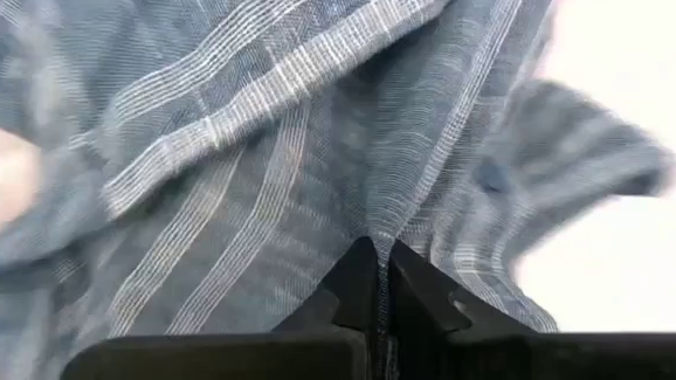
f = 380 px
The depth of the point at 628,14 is 159 millimeters.
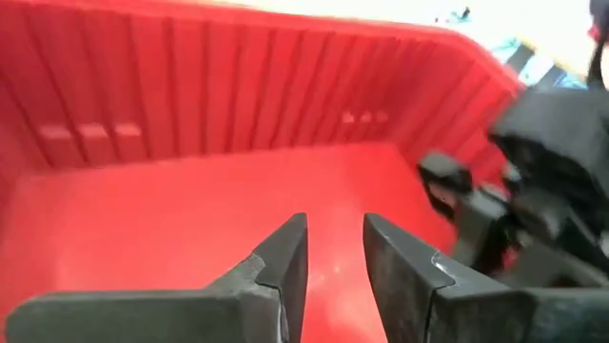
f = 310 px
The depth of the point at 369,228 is 95 millimeters.
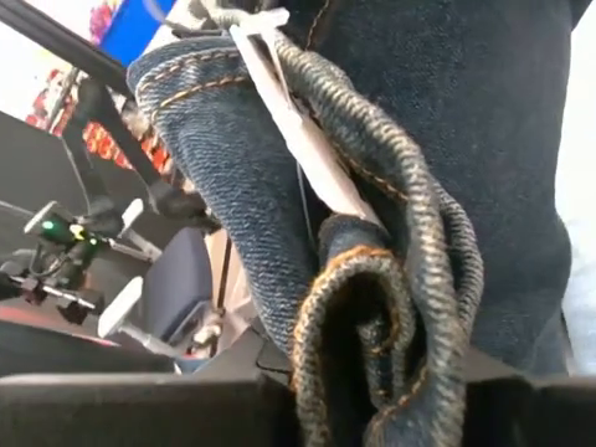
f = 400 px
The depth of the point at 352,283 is 65 millimeters.
